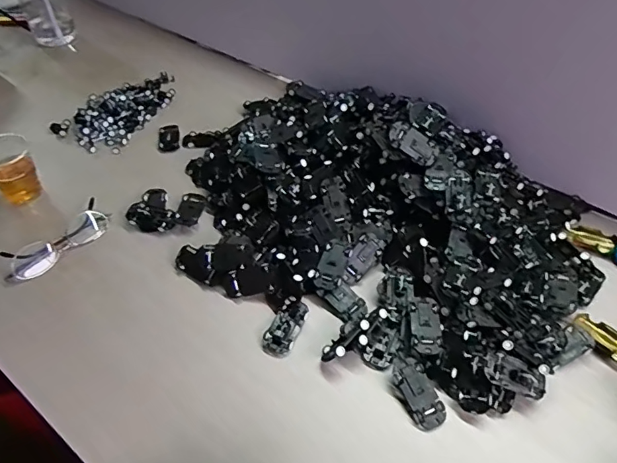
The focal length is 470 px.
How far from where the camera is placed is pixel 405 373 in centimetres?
44.9

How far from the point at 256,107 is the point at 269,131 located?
5.83 inches

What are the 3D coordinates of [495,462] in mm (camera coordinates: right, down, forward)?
(164, 203, 407)

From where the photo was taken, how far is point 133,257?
56.9cm

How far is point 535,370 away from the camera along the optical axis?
43.5 centimetres

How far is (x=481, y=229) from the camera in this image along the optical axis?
1.773 ft

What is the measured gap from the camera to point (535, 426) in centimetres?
42.4

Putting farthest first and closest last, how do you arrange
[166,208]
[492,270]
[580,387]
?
[166,208] → [492,270] → [580,387]

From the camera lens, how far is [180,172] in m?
0.66

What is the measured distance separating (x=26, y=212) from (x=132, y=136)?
7.33 inches

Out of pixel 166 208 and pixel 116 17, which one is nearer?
pixel 166 208

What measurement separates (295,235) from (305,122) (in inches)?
6.92

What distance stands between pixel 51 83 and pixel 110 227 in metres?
0.41

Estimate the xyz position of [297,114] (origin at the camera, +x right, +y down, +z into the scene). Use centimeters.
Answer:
(-1.4, -15.9, 63.5)

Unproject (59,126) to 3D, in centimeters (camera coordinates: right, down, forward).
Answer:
(-37.9, -16.0, 71.7)

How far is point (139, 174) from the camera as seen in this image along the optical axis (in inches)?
26.53

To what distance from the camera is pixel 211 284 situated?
20.94 inches

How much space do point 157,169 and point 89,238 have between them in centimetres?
13.9

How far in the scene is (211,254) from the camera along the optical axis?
0.53 meters

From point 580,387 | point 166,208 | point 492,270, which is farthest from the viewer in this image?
point 166,208

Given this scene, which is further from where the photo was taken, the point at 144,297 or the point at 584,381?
the point at 144,297

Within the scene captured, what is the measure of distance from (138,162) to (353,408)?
0.47 metres
